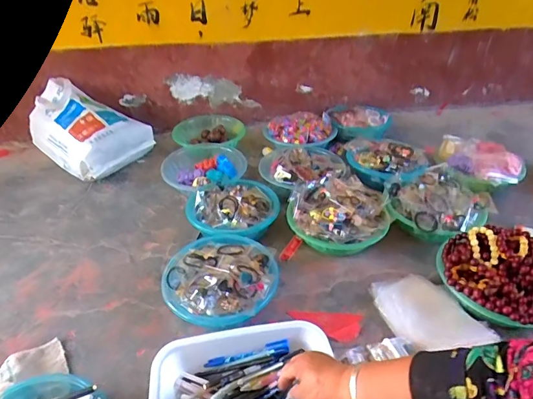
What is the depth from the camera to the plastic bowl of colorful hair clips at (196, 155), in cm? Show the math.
Edge pixels: (160, 171), (247, 166)
Actual span across the line of sight ≈ 26.2 cm
Span in the image = √((247 - 160)² + (171 - 166)²) = 87 px
Focal length ≈ 390 px
Distance = focal length · actual span / span in the image = 390 · 26.2 / 87 = 117.4 cm
